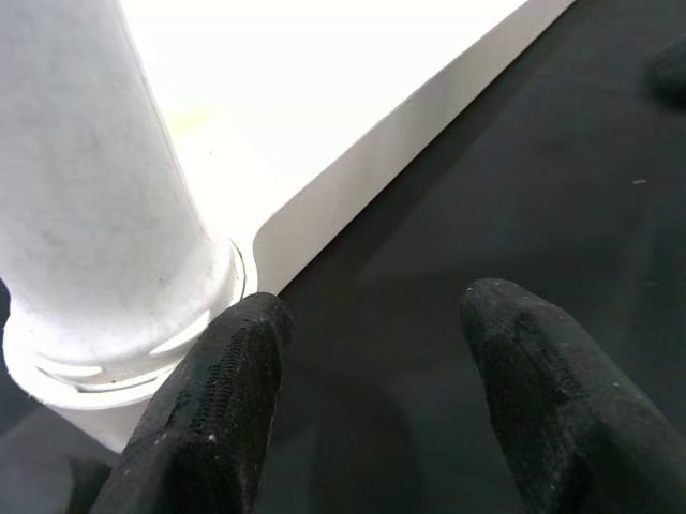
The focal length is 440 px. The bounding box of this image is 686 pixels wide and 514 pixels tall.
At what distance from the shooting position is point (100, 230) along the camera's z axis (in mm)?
74

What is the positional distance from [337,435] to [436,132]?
163 mm

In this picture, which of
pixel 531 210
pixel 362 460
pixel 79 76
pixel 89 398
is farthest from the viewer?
pixel 531 210

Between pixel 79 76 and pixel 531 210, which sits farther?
pixel 531 210

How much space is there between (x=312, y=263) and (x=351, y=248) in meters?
0.02

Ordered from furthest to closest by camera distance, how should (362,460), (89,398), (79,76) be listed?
1. (362,460)
2. (89,398)
3. (79,76)

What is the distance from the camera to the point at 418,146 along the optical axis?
0.714ft

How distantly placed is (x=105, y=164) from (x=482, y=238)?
0.504ft

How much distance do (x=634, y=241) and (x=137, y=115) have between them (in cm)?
19.2

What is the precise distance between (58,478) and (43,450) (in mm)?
10

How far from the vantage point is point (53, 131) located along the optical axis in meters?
0.06

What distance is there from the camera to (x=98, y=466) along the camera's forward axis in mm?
115

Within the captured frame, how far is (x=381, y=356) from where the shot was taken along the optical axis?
0.484 feet

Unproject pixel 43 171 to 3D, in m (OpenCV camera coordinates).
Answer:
(-0.046, -0.013, 0.066)

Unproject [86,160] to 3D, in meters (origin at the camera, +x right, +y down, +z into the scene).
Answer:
(-0.041, -0.015, 0.068)

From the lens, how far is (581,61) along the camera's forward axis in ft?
0.97

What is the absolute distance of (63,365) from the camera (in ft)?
0.29

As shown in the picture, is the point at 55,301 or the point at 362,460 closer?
the point at 55,301

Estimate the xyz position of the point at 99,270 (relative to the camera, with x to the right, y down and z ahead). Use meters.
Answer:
(-0.044, 0.003, 0.078)

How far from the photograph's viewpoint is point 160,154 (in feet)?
0.26

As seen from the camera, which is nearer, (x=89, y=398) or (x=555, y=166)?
(x=89, y=398)

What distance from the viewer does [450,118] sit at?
0.775 ft

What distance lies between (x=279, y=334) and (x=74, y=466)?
7.4 cm
